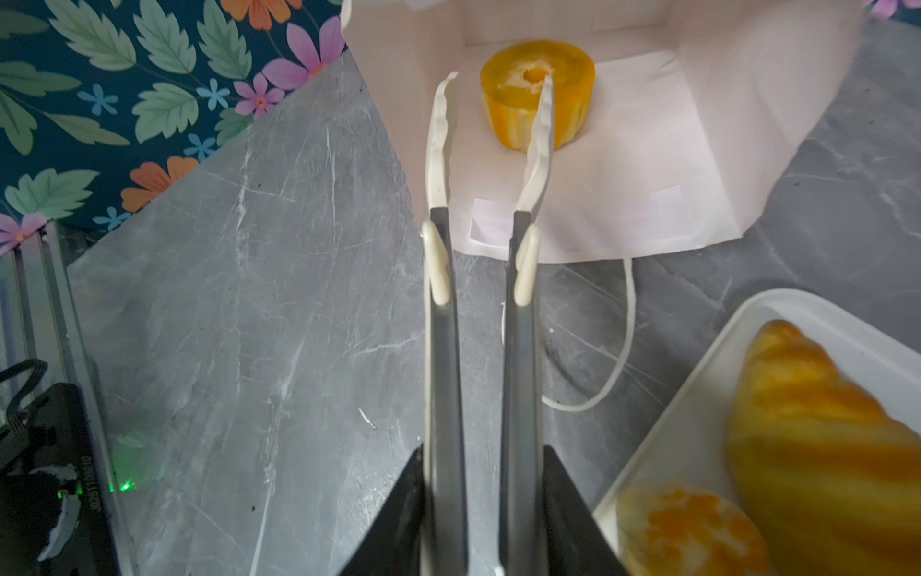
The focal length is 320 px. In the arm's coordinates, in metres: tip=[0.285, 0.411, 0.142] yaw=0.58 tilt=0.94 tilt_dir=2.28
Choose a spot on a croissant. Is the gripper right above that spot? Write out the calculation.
Croissant: pixel (823, 459)
Where the gripper would land: (478, 462)
Gap right in the picture ≈ 0.138 m
Gap up in the picture ≈ -0.001 m
Picture right, in the arm's axes = (cos(yaw), sin(yaw)) = (cos(0.58), sin(0.58)) = (0.836, 0.548)
Picture up, in the arm's axes = (-sin(yaw), cos(yaw)) = (-0.548, 0.836)
Move = gap right × picture right + gap up × picture up = 0.138 × (0.836, 0.548) + (-0.001) × (-0.548, 0.836) = (0.116, 0.075) m
Goal = tip + move = (0.285, 0.411) + (0.116, 0.075) = (0.401, 0.486) m
Distance to move = √(0.116² + 0.075²) = 0.138 m
Lined up (within 0.02 m)? 0.138 ≥ 0.02, so no
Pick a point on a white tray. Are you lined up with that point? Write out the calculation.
White tray: pixel (682, 449)
Where the gripper would land: (478, 462)
Gap right in the picture ≈ 0.098 m
Gap up in the picture ≈ 0.004 m
Picture right, in the arm's axes = (cos(yaw), sin(yaw)) = (cos(0.58), sin(0.58)) = (0.836, 0.548)
Picture up, in the arm's axes = (-sin(yaw), cos(yaw)) = (-0.548, 0.836)
Move = gap right × picture right + gap up × picture up = 0.098 × (0.836, 0.548) + 0.004 × (-0.548, 0.836) = (0.080, 0.057) m
Goal = tip + move = (0.285, 0.411) + (0.080, 0.057) = (0.365, 0.468) m
Distance to move = √(0.080² + 0.057²) = 0.098 m
Lined up (within 0.02 m)? 0.098 ≥ 0.02, so no
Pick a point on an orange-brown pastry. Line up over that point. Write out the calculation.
Orange-brown pastry: pixel (686, 533)
Where the gripper would land: (478, 462)
Gap right in the picture ≈ 0.077 m
Gap up in the picture ≈ -0.028 m
Picture right, in the arm's axes = (cos(yaw), sin(yaw)) = (cos(0.58), sin(0.58)) = (0.836, 0.548)
Picture up, in the arm's axes = (-sin(yaw), cos(yaw)) = (-0.548, 0.836)
Move = gap right × picture right + gap up × picture up = 0.077 × (0.836, 0.548) + (-0.028) × (-0.548, 0.836) = (0.080, 0.019) m
Goal = tip + move = (0.285, 0.411) + (0.080, 0.019) = (0.365, 0.430) m
Distance to move = √(0.080² + 0.019²) = 0.082 m
Lined up before the move (within 0.02 m)? 0.082 ≥ 0.02, so no
